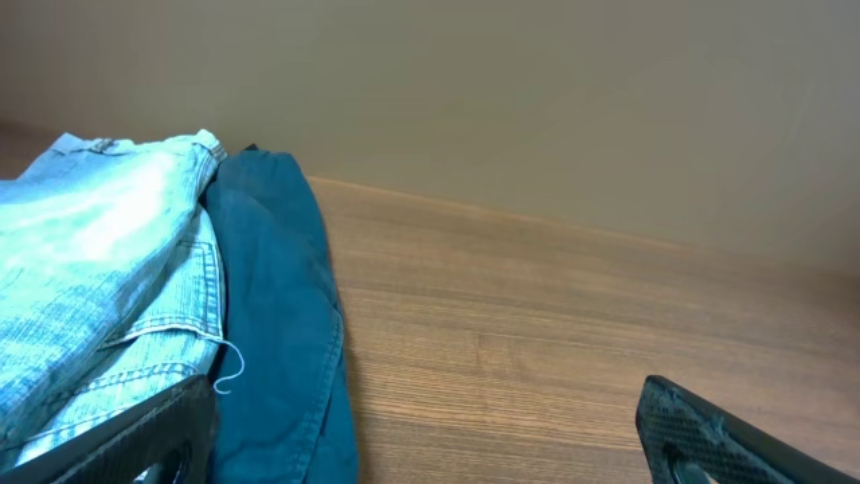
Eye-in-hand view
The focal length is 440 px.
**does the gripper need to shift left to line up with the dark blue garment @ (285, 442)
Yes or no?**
Yes.

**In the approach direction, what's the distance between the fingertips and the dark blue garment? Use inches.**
3.1 inches.

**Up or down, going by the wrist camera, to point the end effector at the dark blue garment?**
Down.

